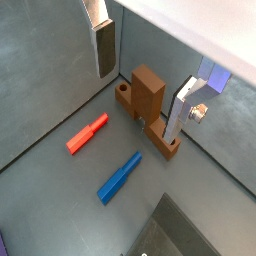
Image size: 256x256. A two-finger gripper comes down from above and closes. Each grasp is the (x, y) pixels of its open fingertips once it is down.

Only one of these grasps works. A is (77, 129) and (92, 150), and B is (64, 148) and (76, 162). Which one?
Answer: A

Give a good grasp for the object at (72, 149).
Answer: [[78, 128], [95, 147]]

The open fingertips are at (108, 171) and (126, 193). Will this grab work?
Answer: Yes

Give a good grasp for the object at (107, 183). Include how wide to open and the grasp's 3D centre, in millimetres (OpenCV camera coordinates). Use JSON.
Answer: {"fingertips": [[114, 168], [128, 188]], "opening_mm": 42, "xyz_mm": [-7, 71, 302]}

